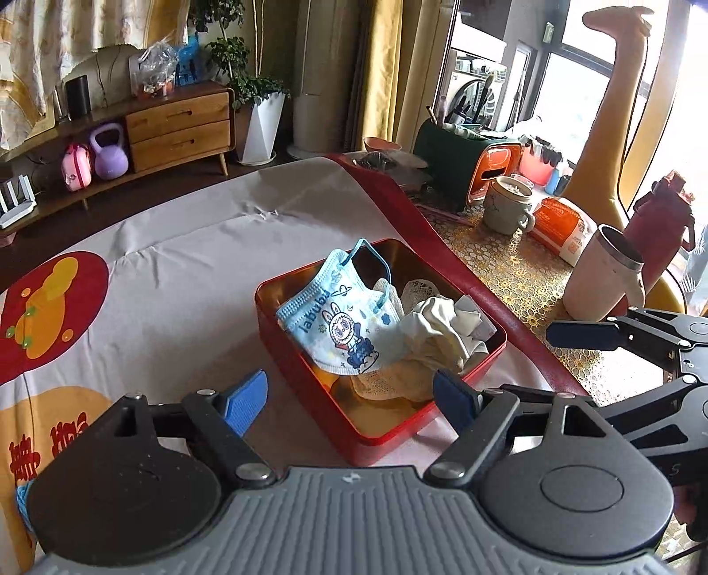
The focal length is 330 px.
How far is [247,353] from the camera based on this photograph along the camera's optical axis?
32.0 centimetres

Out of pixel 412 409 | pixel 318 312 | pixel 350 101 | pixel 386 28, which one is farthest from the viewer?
pixel 350 101

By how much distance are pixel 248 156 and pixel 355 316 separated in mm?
1610

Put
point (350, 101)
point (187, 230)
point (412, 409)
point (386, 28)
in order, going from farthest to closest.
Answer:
point (350, 101) → point (386, 28) → point (187, 230) → point (412, 409)

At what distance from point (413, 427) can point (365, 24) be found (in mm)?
1682

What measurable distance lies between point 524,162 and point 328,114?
1664mm

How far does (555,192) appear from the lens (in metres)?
2.178

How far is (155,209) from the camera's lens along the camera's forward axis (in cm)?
47.7

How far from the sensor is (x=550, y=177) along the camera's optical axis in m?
2.132

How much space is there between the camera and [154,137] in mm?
1169

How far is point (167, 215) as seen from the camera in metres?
0.468

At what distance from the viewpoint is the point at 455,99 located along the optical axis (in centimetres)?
162.6

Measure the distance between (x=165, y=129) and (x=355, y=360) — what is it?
1472 millimetres

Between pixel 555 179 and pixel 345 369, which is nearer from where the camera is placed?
pixel 345 369

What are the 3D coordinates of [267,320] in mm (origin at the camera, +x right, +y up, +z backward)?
(-73, -22, -285)

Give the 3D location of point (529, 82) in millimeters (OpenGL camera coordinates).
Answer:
(1520, 1794, -2075)

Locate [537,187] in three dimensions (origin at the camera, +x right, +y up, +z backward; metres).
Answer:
(1.468, 0.840, -2.201)

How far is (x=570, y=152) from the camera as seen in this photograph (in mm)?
2184

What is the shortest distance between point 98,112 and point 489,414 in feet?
5.955

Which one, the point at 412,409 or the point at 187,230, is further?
the point at 187,230

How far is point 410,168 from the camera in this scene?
54.8cm

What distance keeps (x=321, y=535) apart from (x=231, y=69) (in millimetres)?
1787

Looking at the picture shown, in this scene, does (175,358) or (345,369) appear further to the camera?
(175,358)
